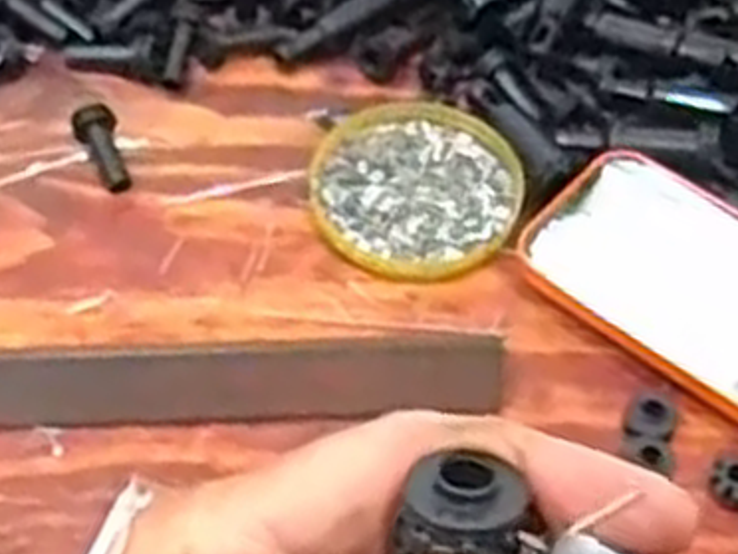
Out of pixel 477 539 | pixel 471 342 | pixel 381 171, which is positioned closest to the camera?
pixel 477 539

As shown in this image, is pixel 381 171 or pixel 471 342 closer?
pixel 471 342

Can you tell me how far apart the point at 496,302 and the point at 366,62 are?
0.441 ft

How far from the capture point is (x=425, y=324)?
569 millimetres

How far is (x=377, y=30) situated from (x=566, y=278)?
0.152 metres

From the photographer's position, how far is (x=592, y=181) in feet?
1.957

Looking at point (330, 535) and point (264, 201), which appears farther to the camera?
point (264, 201)

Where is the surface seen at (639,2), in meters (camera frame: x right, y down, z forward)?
(0.120, -0.121, 0.661)

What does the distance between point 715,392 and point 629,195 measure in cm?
9.0

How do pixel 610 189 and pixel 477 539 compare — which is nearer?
pixel 477 539

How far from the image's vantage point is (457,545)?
0.218 metres

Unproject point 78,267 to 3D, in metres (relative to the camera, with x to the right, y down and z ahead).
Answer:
(-0.114, -0.004, 0.585)

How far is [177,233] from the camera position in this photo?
1.952 ft

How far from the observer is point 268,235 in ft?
1.953

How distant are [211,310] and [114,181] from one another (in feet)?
0.246

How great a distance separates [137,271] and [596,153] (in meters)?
0.190

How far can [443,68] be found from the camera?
0.647 metres

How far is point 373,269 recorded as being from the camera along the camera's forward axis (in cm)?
58.7

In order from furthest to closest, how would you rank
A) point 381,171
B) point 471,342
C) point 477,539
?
point 381,171 → point 471,342 → point 477,539

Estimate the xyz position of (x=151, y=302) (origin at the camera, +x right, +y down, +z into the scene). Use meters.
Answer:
(-0.083, 0.010, 0.570)

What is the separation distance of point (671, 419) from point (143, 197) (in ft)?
0.749

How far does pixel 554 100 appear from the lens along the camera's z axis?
631 mm

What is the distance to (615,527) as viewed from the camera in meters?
0.219
